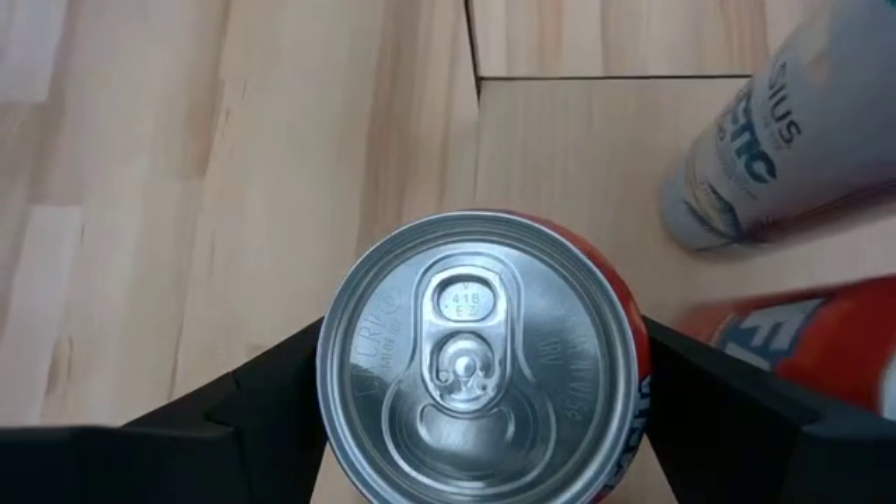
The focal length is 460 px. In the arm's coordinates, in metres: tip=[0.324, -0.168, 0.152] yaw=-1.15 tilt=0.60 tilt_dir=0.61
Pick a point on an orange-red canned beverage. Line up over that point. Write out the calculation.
Orange-red canned beverage: pixel (476, 367)
Going straight down, the gripper lands at: (488, 331)
Offset right in the picture ≈ -0.001 m
Offset up in the picture ≈ -0.008 m
Picture right, in the arm's axes = (cos(yaw), sin(yaw)) = (cos(-1.15), sin(-1.15)) = (0.408, -0.913)
Picture up, in the arm's axes = (-sin(yaw), cos(yaw)) = (0.913, 0.408)
Move = offset right × picture right + offset up × picture up = -0.001 × (0.408, -0.913) + (-0.008) × (0.913, 0.408) = (-0.008, -0.002) m
Goal = tip + move = (0.324, -0.168) + (-0.008, -0.002) = (0.316, -0.170) m
Distance to move = √((-0.008)² + (-0.002)²) = 0.008 m
Lined up before the move (within 0.02 m)? 0.008 < 0.02, so yes
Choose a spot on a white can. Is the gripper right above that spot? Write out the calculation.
White can: pixel (751, 154)
Going straight down, the gripper lands at: (488, 331)
Offset right in the picture ≈ 0.075 m
Offset up in the picture ≈ 0.051 m
Picture right, in the arm's axes = (cos(yaw), sin(yaw)) = (cos(-1.15), sin(-1.15)) = (0.408, -0.913)
Picture up, in the arm's axes = (-sin(yaw), cos(yaw)) = (0.913, 0.408)
Move = offset right × picture right + offset up × picture up = 0.075 × (0.408, -0.913) + 0.051 × (0.913, 0.408) = (0.077, -0.048) m
Goal = tip + move = (0.324, -0.168) + (0.077, -0.048) = (0.401, -0.216) m
Distance to move = √(0.077² + (-0.048)²) = 0.091 m
Lined up (within 0.02 m)? 0.091 ≥ 0.02, so no
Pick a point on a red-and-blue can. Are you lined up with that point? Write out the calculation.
Red-and-blue can: pixel (826, 336)
Going straight down, the gripper lands at: (488, 331)
Offset right in the picture ≈ 0.074 m
Offset up in the picture ≈ -0.002 m
Picture right, in the arm's axes = (cos(yaw), sin(yaw)) = (cos(-1.15), sin(-1.15)) = (0.408, -0.913)
Picture up, in the arm's axes = (-sin(yaw), cos(yaw)) = (0.913, 0.408)
Move = offset right × picture right + offset up × picture up = 0.074 × (0.408, -0.913) + (-0.002) × (0.913, 0.408) = (0.028, -0.068) m
Goal = tip + move = (0.324, -0.168) + (0.028, -0.068) = (0.352, -0.236) m
Distance to move = √(0.028² + (-0.068)²) = 0.074 m
Lined up (within 0.02 m)? 0.074 ≥ 0.02, so no
